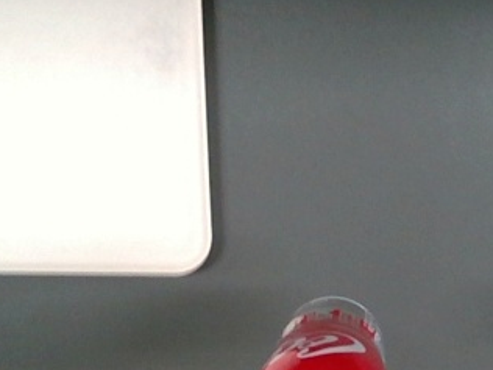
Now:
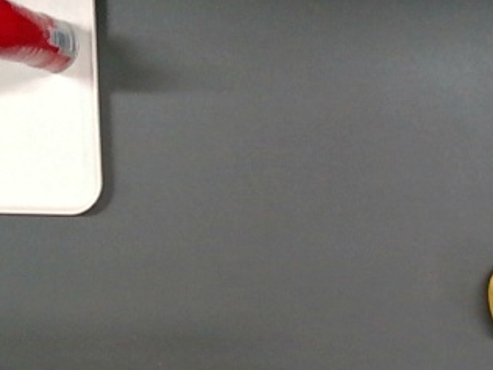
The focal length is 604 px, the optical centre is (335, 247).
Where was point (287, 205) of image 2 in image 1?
[430, 257]
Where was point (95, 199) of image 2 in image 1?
[205, 255]
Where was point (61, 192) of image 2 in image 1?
[167, 248]
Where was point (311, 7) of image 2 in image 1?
[466, 25]
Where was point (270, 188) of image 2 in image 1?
[411, 238]
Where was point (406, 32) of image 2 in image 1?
out of view
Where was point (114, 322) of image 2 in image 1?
out of view
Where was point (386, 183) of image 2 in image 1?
out of view
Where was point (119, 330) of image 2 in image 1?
out of view
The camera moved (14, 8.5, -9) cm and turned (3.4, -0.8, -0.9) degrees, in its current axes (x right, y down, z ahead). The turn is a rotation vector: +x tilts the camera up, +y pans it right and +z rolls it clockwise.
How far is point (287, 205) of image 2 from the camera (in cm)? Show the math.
Same point in image 1: (430, 257)
Lens distortion: small
Without the rotation = (430, 257) rotated by (-3.4, 0.8, 0.9) degrees = (438, 295)
Parallax in x = 438 - 287 = 151 px
Pixels from centre = 438 - 335 = 103 px
Depth = (focal length × move right - pixels from centre × move ahead) / parallax = (604 × 14 - 103 × (-9)) / 151 = (8456 - (-927)) / 151 = 9383 / 151 = 62.1 cm
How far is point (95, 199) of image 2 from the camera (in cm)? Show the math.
Same point in image 1: (205, 255)
Lens distortion: small
Without the rotation = (205, 255) rotated by (-3.4, 0.8, 0.9) degrees = (213, 289)
Parallax in x = 213 - 95 = 118 px
Pixels from centre = 213 - 335 = -122 px
Depth = (focal length × move right - pixels from centre × move ahead) / parallax = (604 × 14 - (-122) × (-9)) / 118 = (8456 - 1098) / 118 = 7358 / 118 = 62.4 cm
